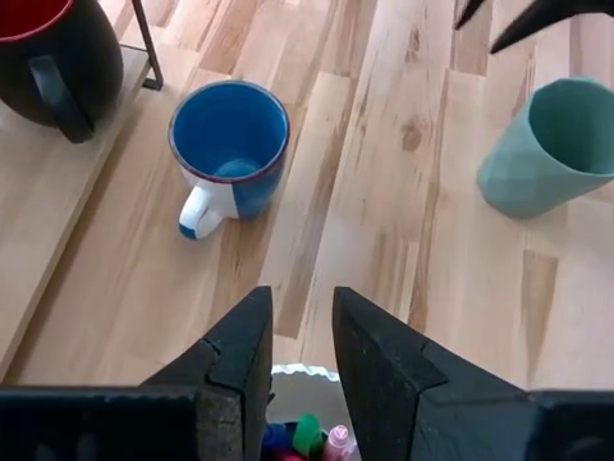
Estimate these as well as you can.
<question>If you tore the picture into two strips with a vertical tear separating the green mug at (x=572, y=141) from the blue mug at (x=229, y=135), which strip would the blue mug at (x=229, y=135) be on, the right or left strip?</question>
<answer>Left</answer>
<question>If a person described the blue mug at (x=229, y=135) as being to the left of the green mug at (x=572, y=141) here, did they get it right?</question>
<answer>Yes</answer>
